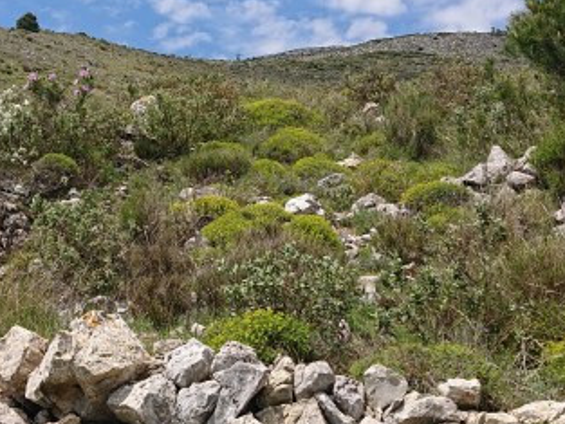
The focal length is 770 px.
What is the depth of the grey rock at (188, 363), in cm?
417.2
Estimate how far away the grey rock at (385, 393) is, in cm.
405.1
